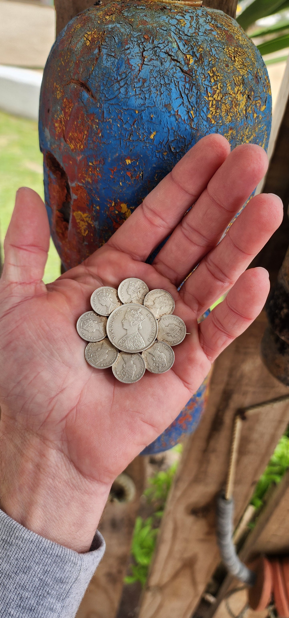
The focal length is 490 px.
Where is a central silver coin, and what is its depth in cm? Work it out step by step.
Pixel: (132, 328)
Edges: (106, 326), (157, 330)
Apparent size = √((157 - 106)² + (330 - 326)²) = 51 px
True size ≈ 2.5 cm
Distance from the camera = focal length · true size / apparent size = 490 · 2.5 / 51 = 24.0 cm
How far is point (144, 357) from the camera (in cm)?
23.7
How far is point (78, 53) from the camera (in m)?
0.210
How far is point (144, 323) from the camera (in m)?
0.243
